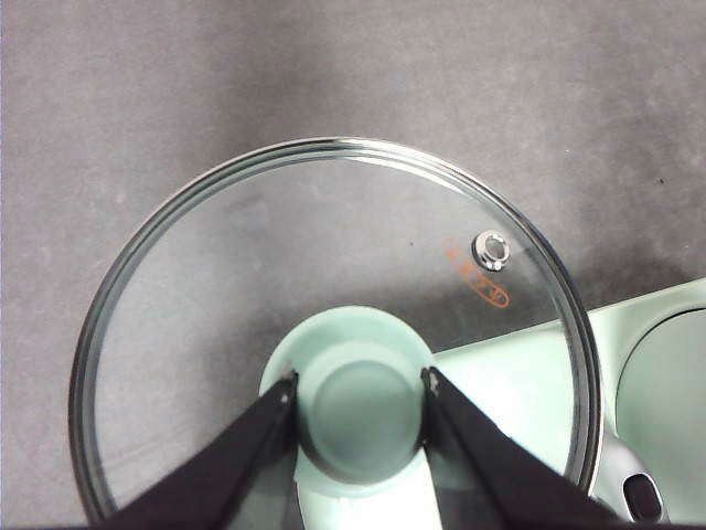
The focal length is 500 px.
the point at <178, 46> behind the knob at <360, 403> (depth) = 11.7 inches
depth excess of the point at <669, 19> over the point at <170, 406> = 4.2 inches
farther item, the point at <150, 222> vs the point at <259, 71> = the point at <259, 71>
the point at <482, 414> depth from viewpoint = 3.8 inches
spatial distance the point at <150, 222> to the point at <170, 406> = 9.3 inches
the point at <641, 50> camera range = 17.7 inches
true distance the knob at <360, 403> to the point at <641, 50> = 18.9 inches
